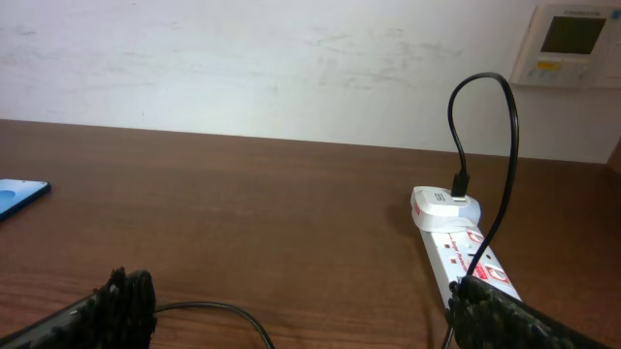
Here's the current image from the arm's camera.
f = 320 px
[INFO] the white adapter located at (444, 216) camera depth: 344 mm
[INFO] required lateral move for the white adapter located at (444, 216): right
